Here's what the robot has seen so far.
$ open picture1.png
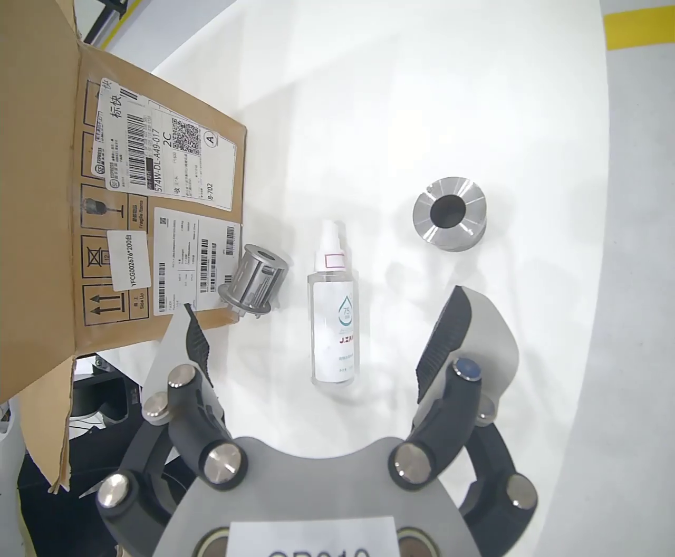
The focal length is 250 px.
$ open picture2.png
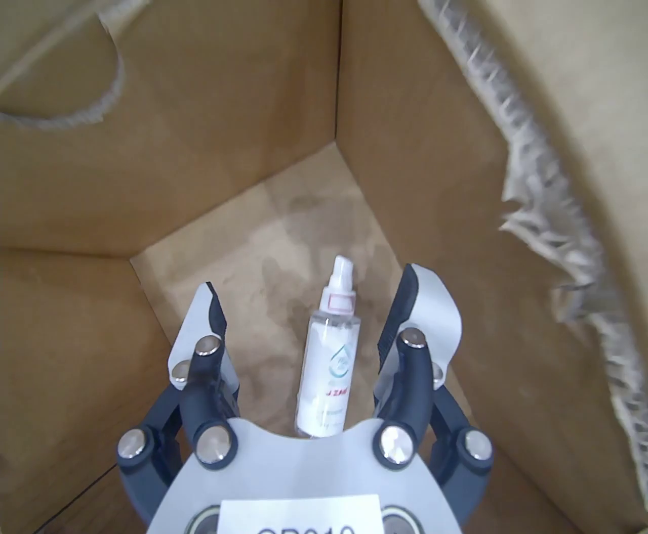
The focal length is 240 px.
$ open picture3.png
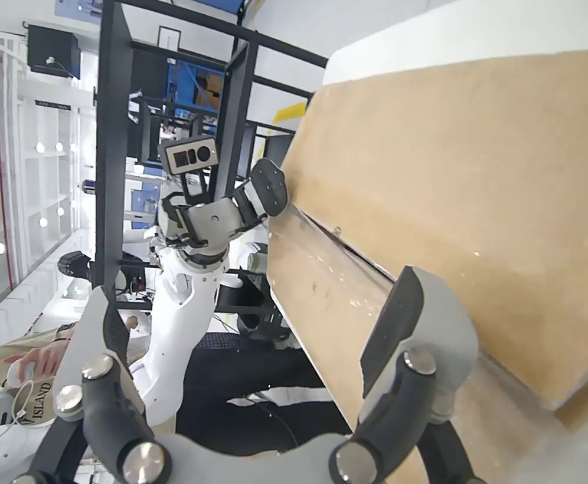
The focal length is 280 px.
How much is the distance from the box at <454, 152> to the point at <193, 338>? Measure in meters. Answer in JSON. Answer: {"answer_m": 0.439}
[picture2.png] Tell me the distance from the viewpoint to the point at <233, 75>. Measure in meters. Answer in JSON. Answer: {"answer_m": 0.107}
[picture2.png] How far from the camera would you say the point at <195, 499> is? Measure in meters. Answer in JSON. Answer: {"answer_m": 0.059}
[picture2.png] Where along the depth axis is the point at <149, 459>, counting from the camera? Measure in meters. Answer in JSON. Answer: {"answer_m": 0.069}
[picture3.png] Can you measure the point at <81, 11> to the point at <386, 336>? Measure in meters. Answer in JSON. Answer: {"answer_m": 4.552}
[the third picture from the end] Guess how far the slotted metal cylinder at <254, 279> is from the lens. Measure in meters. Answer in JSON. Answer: {"answer_m": 0.257}
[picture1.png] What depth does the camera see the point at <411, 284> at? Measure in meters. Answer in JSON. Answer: {"answer_m": 0.214}
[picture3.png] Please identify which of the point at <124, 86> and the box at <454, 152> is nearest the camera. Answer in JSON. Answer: {"answer": "box at <454, 152>"}
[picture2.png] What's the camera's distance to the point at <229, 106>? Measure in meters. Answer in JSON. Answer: {"answer_m": 0.124}
